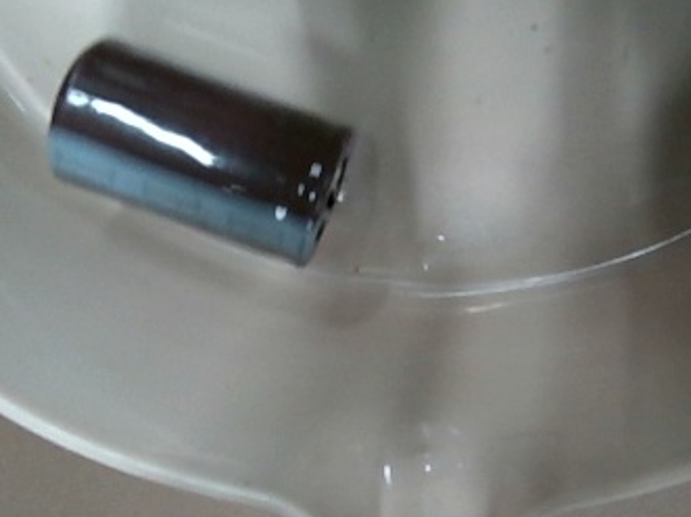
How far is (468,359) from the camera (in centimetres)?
16.7

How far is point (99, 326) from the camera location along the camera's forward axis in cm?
16.6

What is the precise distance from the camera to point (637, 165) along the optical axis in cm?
16.6

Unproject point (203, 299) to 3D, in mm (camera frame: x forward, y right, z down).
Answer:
(180, -30, 9)

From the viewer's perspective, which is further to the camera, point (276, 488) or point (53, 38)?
point (53, 38)

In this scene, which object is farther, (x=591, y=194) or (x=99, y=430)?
(x=591, y=194)

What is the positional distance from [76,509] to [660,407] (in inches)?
6.42

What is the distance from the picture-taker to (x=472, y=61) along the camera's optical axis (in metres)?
0.17

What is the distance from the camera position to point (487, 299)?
179mm

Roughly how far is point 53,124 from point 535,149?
9.8 cm

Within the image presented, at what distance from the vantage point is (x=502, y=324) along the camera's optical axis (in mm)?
173

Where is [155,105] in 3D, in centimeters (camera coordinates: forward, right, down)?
(17.4, -3.8, -3.1)

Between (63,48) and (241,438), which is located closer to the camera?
(241,438)

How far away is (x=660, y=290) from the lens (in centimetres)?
16.2

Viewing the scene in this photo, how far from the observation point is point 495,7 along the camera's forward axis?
161mm

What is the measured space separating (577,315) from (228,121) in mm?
83

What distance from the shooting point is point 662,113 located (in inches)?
6.38

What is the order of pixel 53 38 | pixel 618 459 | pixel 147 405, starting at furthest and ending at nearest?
1. pixel 53 38
2. pixel 147 405
3. pixel 618 459

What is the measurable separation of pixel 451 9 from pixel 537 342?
70 millimetres

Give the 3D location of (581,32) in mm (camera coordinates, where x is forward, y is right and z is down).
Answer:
(160, 47, -46)

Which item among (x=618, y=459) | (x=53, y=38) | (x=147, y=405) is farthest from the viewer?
(x=53, y=38)

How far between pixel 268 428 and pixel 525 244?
68mm

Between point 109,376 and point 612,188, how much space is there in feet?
0.35
